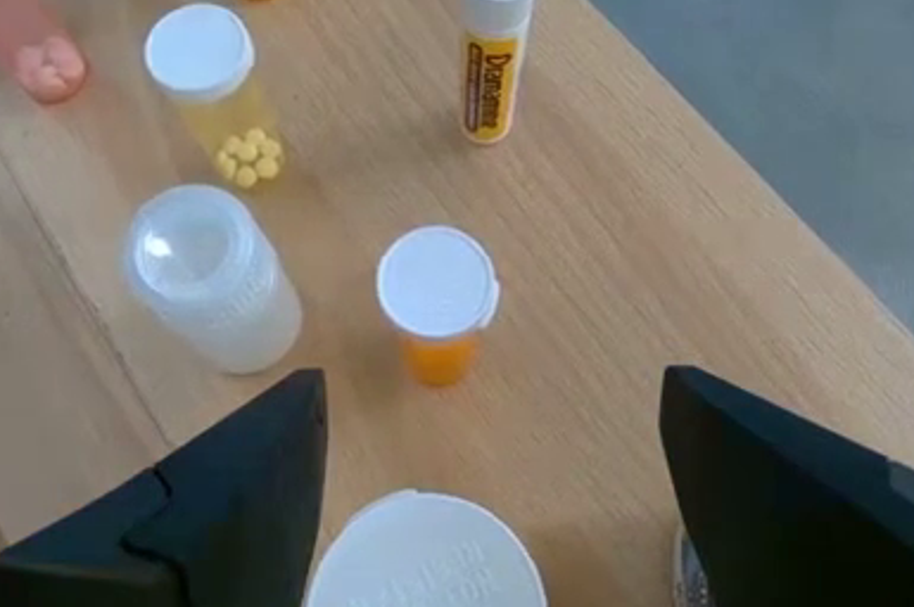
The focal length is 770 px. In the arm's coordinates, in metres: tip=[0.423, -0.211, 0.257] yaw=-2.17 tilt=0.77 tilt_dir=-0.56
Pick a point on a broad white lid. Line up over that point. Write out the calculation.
Broad white lid: pixel (423, 596)
Where the gripper would land: (485, 497)
Error right in the picture ≈ -0.014 m
Error up in the picture ≈ -0.025 m
Picture right, in the arm's axes = (cos(yaw), sin(yaw)) = (cos(-2.17), sin(-2.17)) = (-0.564, -0.826)
Picture up, in the arm's axes = (-sin(yaw), cos(yaw)) = (0.826, -0.564)
Move = error right × picture right + error up × picture up = -0.014 × (-0.564, -0.826) + (-0.025) × (0.826, -0.564) = (-0.013, 0.026) m
Goal = tip + move = (0.423, -0.211) + (-0.013, 0.026) = (0.410, -0.185) m
Distance to move = √((-0.013)² + 0.026²) = 0.029 m
Lined up before the move (within 0.02 m)? 0.029 ≥ 0.02, so no
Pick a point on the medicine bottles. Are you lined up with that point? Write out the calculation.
Medicine bottles: pixel (210, 84)
Where the gripper would land: (485, 497)
Error right in the picture ≈ -0.067 m
Error up in the picture ≈ 0.090 m
Picture right, in the arm's axes = (cos(yaw), sin(yaw)) = (cos(-2.17), sin(-2.17)) = (-0.564, -0.826)
Picture up, in the arm's axes = (-sin(yaw), cos(yaw)) = (0.826, -0.564)
Move = error right × picture right + error up × picture up = -0.067 × (-0.564, -0.826) + 0.090 × (0.826, -0.564) = (0.112, 0.005) m
Goal = tip + move = (0.423, -0.211) + (0.112, 0.005) = (0.535, -0.206) m
Distance to move = √(0.112² + 0.005²) = 0.112 m
Lined up (within 0.02 m)? 0.112 ≥ 0.02, so no
